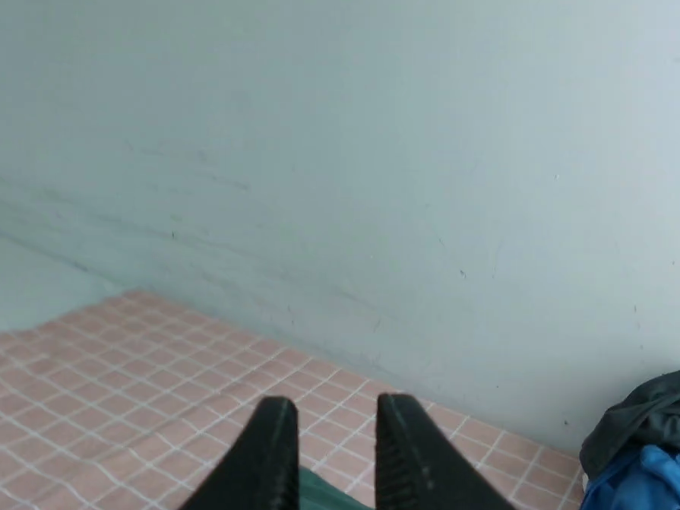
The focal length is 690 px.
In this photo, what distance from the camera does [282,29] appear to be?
0.922 meters

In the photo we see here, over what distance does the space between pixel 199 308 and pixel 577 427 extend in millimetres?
611

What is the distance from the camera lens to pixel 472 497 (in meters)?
0.082

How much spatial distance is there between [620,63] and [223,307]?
680mm

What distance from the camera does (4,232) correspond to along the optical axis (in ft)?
4.577

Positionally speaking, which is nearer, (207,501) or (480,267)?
(207,501)

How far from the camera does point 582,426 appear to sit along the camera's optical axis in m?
0.831

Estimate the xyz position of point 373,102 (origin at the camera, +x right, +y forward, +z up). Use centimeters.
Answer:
(4.2, 87.5, 19.3)

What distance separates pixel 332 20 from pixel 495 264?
0.369m

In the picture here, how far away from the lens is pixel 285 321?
1051 mm

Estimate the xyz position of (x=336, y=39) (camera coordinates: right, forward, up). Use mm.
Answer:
(-5, 882, 274)

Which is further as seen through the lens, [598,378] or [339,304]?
[339,304]

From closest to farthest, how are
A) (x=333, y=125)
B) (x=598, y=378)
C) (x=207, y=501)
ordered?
(x=207, y=501) → (x=598, y=378) → (x=333, y=125)

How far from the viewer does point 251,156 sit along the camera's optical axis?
1.004m

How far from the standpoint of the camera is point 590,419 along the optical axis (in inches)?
32.46

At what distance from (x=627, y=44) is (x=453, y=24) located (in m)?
0.190

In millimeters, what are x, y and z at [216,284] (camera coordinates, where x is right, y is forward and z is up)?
(-202, 1114, -48)

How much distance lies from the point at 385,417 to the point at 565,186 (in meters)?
0.717

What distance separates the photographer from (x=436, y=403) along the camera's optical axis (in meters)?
0.924

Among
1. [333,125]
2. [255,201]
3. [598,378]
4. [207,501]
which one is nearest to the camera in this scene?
[207,501]

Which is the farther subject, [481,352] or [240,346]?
[240,346]

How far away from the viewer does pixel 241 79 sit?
0.977m

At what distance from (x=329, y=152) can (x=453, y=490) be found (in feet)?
2.827
